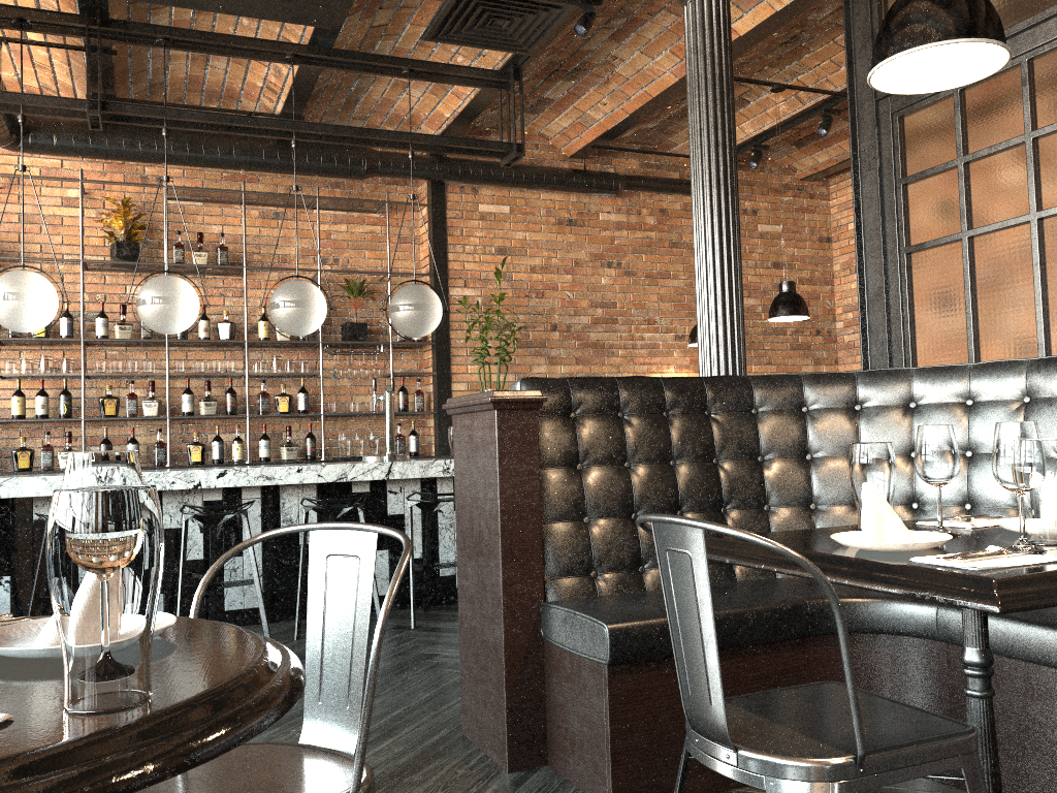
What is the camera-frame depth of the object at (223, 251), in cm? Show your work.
Edge pixels: (221, 232), (222, 266)
Physical size across the line of sight ~ 26.7 cm
Apparent size = sqrt((222 - 221)**2 + (266 - 232)**2) = 34 px
Focal length ~ 920 px
Distance from the camera = focal length * physical size / apparent size = 920 * 26.7 / 34 = 722.5 cm
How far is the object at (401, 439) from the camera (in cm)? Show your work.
Edge pixels: (401, 422), (401, 456)
Physical size across the line of sight ~ 27.7 cm
Apparent size = 456 - 422 = 34 px
Distance from the camera = focal length * physical size / apparent size = 920 * 27.7 / 34 = 749.5 cm
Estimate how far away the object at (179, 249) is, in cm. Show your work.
Edge pixels: (178, 230), (178, 264)
Physical size across the line of sight ~ 25.9 cm
Apparent size = 264 - 230 = 34 px
Distance from the camera = focal length * physical size / apparent size = 920 * 25.9 / 34 = 700.8 cm
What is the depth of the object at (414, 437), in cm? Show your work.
Edge pixels: (412, 422), (414, 457)
Physical size across the line of sight ~ 29.4 cm
Apparent size = sqrt((414 - 412)**2 + (457 - 422)**2) = 35 px
Distance from the camera = focal length * physical size / apparent size = 920 * 29.4 / 35 = 772.8 cm
